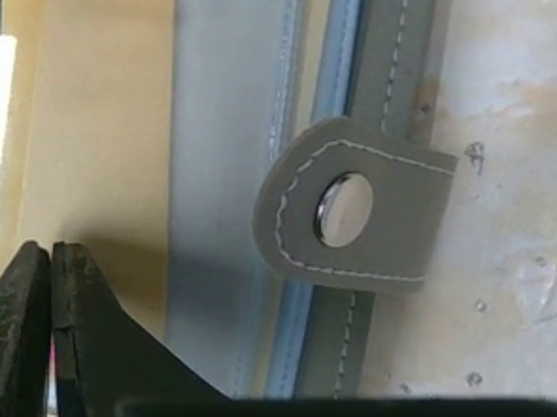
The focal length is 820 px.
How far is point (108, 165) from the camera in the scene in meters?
0.15

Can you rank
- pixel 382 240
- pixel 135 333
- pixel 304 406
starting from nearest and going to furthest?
pixel 304 406, pixel 135 333, pixel 382 240

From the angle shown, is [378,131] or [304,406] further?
[378,131]

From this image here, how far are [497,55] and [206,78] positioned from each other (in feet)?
0.16

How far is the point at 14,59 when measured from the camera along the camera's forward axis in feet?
0.50

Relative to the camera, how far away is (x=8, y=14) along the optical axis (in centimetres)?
15.2

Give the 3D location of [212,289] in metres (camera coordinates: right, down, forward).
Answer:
(-0.012, 0.015, 0.150)

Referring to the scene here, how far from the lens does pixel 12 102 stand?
0.503 feet

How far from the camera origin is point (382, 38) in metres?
0.15

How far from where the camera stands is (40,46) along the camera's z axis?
15.1 cm

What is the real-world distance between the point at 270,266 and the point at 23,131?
54 millimetres

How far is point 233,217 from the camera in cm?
14.8

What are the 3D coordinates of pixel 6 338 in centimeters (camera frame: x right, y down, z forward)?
(-3.2, 1.6, 9.4)

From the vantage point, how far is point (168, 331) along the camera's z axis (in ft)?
0.50

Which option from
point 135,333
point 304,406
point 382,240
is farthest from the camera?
point 382,240

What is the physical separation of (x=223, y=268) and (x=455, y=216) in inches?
1.56

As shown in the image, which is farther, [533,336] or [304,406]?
[533,336]

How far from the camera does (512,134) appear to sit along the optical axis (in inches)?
5.65

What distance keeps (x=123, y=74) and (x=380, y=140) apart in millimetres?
47

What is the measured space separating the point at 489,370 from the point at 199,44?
0.240 feet

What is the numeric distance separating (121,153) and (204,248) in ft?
0.08

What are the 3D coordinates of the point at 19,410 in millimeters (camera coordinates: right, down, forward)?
(-28, 22, 86)
